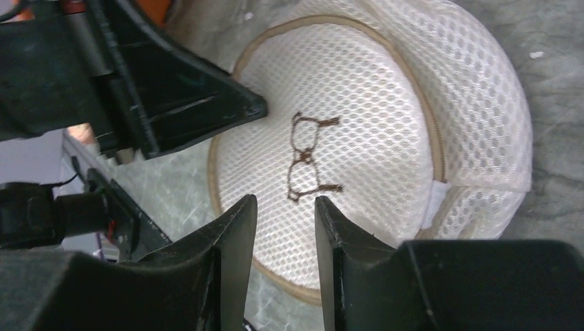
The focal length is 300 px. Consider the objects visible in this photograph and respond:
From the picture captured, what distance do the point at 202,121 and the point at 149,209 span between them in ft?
0.843

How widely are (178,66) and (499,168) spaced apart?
0.172 meters

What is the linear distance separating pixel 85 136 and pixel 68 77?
1.069ft

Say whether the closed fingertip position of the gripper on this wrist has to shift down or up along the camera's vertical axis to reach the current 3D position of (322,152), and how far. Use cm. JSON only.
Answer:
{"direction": "up", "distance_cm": 2.5}

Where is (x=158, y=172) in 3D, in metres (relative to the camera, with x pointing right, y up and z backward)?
(-0.170, -0.010, -0.366)

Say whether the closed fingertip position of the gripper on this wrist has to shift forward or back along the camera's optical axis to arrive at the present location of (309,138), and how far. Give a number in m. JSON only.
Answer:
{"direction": "forward", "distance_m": 0.031}

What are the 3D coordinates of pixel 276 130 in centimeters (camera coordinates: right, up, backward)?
(-1.4, 2.2, -19.8)

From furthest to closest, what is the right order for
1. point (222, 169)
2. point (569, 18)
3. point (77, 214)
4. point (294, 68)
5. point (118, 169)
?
point (118, 169) > point (77, 214) > point (222, 169) > point (294, 68) > point (569, 18)

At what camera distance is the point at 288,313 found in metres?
0.236

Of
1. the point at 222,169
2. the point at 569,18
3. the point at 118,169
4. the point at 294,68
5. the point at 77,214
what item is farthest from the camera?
the point at 118,169

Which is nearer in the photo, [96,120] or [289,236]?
[96,120]

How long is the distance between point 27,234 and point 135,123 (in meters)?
0.327

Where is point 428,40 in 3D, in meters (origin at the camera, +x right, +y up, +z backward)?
(0.061, 0.058, -0.139)

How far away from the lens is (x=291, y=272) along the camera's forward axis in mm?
186

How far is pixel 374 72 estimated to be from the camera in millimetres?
152

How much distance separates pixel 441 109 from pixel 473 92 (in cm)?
1.5

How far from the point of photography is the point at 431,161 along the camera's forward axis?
0.138 meters

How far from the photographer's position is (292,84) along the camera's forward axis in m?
0.188

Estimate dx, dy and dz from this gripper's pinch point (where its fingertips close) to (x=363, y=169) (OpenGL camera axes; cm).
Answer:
(4.0, 1.6, -0.9)

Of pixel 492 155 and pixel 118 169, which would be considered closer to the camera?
pixel 492 155

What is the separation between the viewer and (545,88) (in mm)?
129

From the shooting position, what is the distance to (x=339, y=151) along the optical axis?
16.7 cm

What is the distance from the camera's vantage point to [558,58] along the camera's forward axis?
0.413 ft

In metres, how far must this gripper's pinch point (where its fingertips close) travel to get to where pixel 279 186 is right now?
0.047

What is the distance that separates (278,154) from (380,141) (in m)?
0.071

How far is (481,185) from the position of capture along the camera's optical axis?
0.136 meters
